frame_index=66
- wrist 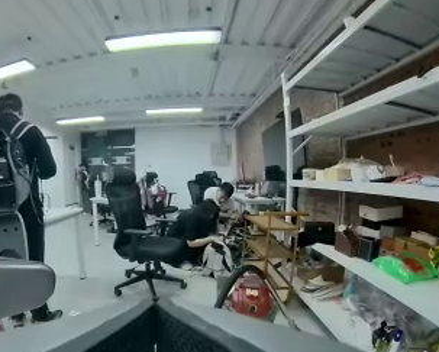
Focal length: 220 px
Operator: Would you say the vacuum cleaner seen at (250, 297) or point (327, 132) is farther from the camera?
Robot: Point (327, 132).
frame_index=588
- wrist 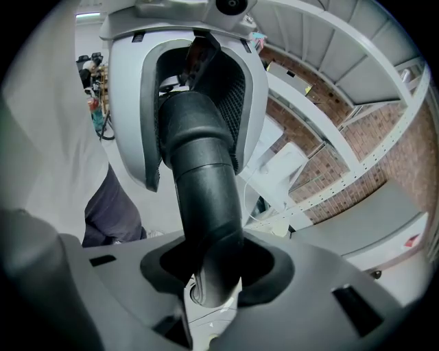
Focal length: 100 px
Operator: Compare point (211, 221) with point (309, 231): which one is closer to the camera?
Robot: Point (211, 221).
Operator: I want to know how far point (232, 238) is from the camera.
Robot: 7 cm.
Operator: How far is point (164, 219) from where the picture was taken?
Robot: 77 cm.
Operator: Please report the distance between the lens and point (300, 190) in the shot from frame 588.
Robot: 102 cm.
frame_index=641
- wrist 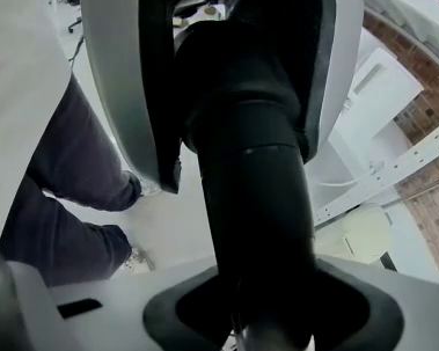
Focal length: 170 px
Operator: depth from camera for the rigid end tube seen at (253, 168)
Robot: 7 cm.
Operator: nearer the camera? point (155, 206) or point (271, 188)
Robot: Point (271, 188).
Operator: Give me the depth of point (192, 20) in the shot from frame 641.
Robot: 172 cm.
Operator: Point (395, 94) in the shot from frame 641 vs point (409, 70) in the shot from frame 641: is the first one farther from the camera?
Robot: No.
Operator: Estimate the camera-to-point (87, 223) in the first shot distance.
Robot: 387 cm.
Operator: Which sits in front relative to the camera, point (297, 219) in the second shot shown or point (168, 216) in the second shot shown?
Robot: Point (168, 216) in the second shot shown.
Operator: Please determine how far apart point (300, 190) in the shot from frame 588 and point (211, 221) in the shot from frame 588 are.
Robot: 135 cm.
